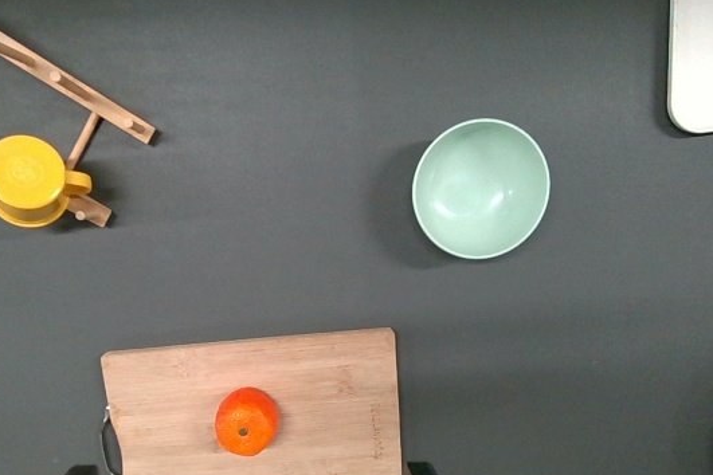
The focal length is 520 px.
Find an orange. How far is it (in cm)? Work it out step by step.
Position in the image: (247, 420)
Opposite edges: (231, 452), (262, 391)
Size in the image = √((262 - 231)² + (452 - 391)²) = 68 px
Physical size ≈ 7.2 cm
Depth = focal length · physical size / size in the image = 520 · 7.2 / 68 = 55.1 cm
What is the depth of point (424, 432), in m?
0.611
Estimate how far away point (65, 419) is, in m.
0.612
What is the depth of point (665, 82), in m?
0.536
